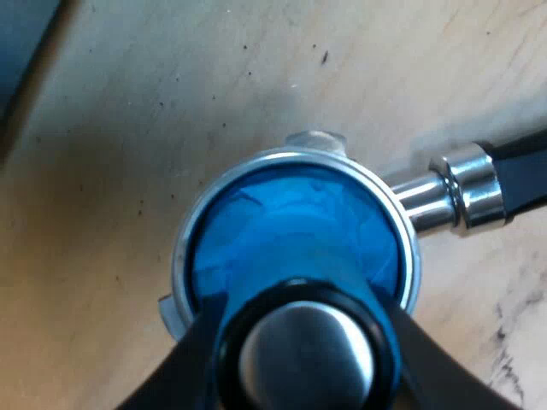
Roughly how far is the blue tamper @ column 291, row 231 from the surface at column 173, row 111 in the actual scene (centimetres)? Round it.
7 cm.
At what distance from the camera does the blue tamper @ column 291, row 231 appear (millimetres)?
99 mm.
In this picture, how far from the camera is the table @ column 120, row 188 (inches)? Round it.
6 in.
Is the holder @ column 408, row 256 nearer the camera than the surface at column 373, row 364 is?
No.
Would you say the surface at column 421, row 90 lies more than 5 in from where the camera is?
Yes.
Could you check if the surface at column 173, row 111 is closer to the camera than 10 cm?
No.
